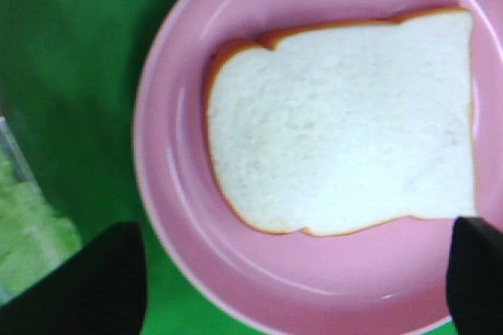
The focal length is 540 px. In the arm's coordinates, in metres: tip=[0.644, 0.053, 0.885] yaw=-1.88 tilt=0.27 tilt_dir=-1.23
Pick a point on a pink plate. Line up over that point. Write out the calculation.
Pink plate: at (367, 288)
Where the gripper would land: (228, 130)
Offset right in the image ≈ 0.074 m
Offset up in the image ≈ -0.089 m
Image right, in the arm's axes = (cos(yaw), sin(yaw)) = (cos(-1.88), sin(-1.88)) = (-0.304, -0.953)
Image up, in the arm's axes = (-sin(yaw), cos(yaw)) = (0.953, -0.304)
Move = offset right * image right + offset up * image up = 0.074 * (-0.304, -0.953) + (-0.089) * (0.953, -0.304) = (-0.107, -0.043) m
Target = tip + move = (0.644, 0.053) + (-0.107, -0.043) = (0.537, 0.010) m
Distance to move = sqrt((-0.107)^2 + (-0.043)^2) = 0.115 m
Lined up before the move (within 0.02 m)? 0.115 >= 0.02, so no
